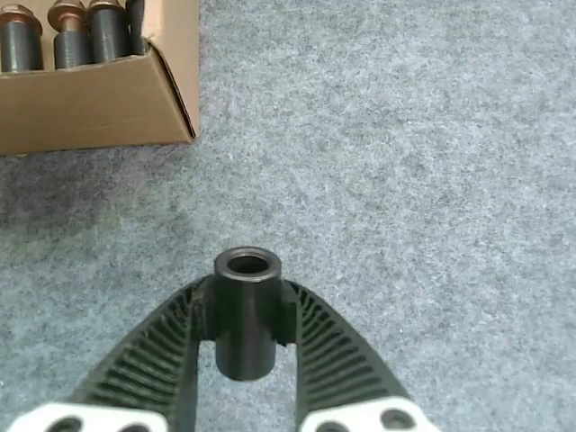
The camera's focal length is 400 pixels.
What's the 3D distance the surface at (133, 412) to the black sleeve at (247, 310)?
4.1 centimeters
Of the black sleeve at (247, 310) and the surface at (444, 178), which has the smaller depth?
the black sleeve at (247, 310)
I'd like to know how much farther the surface at (542, 246) is than the surface at (133, 412) from where the camera is.
10.8 centimeters
is the camera less than 5 centimeters away from the surface at (161, 410)
(Y/N)
N
Compare the depth of the surface at (365, 134) and the surface at (125, 98); which is closer to the camera?
the surface at (125, 98)
The surface at (542, 246) is how far from the surface at (46, 283)?
22.1 centimeters
What distance is the surface at (46, 283) from the camera at?
17.9 centimeters
